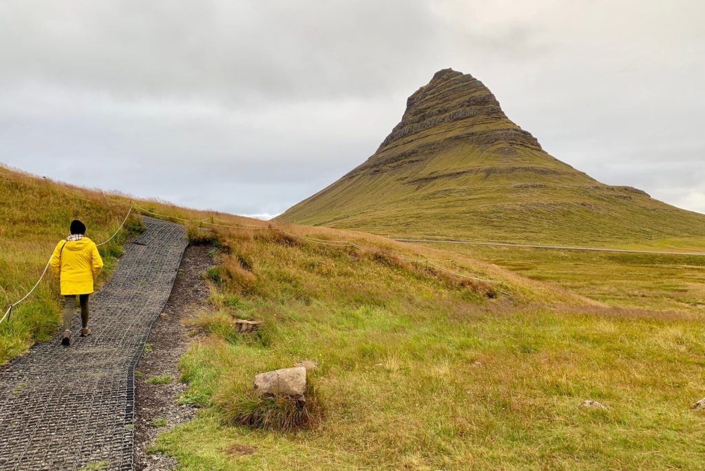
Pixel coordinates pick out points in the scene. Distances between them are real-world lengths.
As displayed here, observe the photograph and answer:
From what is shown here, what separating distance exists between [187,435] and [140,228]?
15006 mm

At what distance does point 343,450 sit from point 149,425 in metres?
3.10

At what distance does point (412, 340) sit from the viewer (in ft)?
33.7

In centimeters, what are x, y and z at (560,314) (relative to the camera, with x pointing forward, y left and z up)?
(1459, -833, -314)

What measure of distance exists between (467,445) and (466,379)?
2429 mm

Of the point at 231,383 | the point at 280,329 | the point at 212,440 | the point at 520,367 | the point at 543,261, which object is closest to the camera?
the point at 212,440

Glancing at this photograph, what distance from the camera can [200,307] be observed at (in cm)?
1181

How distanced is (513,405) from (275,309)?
8.09 m

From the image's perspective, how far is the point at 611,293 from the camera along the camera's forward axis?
29.8m

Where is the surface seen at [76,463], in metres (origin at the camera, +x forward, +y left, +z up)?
(4.52, 3.43, -2.83)

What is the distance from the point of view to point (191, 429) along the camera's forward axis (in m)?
5.57

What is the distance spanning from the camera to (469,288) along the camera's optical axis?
18.8 m

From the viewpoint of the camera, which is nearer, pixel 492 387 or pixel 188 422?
pixel 188 422

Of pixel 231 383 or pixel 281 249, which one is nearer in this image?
pixel 231 383

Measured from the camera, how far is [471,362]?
8883 mm

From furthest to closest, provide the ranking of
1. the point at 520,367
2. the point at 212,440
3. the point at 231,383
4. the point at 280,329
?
the point at 280,329, the point at 520,367, the point at 231,383, the point at 212,440

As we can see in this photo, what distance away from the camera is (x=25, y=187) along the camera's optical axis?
1755 centimetres

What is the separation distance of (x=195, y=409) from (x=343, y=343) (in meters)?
4.22

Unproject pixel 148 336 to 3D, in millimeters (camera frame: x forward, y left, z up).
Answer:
(8859, 4961, -2459)

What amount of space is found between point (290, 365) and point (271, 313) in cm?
459

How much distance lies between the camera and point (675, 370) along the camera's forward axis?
26.3 ft

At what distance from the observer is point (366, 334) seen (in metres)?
10.7

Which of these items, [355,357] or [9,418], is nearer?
[9,418]
